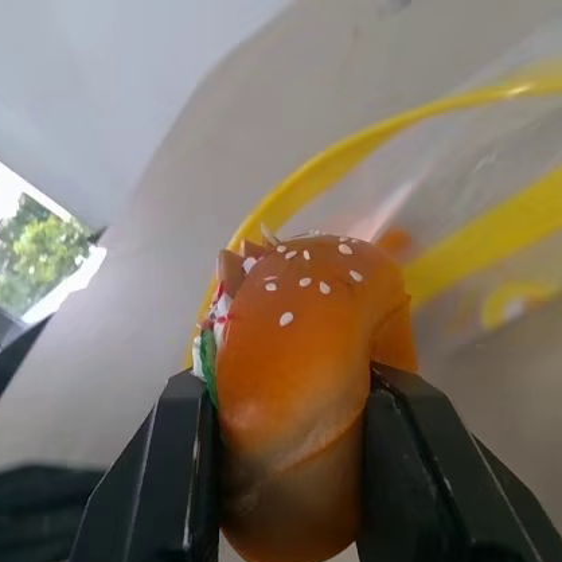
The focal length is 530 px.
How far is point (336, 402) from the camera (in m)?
0.072
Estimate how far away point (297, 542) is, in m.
0.074
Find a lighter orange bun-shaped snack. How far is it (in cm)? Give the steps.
Position in the image: (309, 308)
Edges: (291, 240), (327, 558)
Size in the image = sqrt((327 - 291)**2 + (558 - 240)**2) = 320 px
True size ~ 5.0 cm
Distance = focal length * true size / size in the image = 530 * 5.0 / 320 = 8.3 cm
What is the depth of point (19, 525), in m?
0.165
